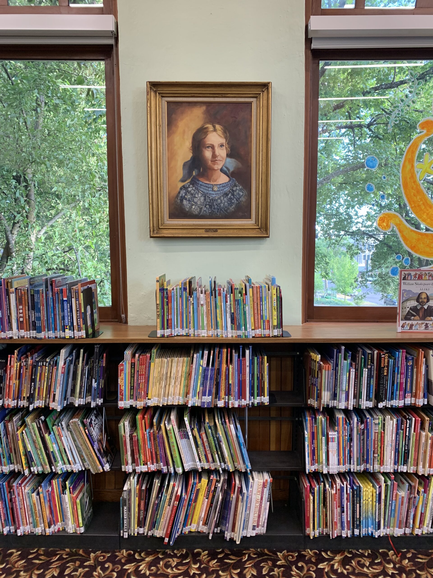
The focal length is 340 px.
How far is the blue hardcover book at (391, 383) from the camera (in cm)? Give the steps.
Edges: (390, 354), (390, 407)
True size: about 26.7 cm
Size in pixels = 407 - 354 = 53 px
Depth = focal length * true size / size in pixels = 340 * 26.7 / 53 = 171.3 cm
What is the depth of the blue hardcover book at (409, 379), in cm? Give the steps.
Edges: (410, 354), (407, 405)
True size: about 26.1 cm
Size in pixels = sqrt((410 - 407)^2 + (405 - 354)^2) = 51 px
Depth = focal length * true size / size in pixels = 340 * 26.1 / 51 = 174.0 cm
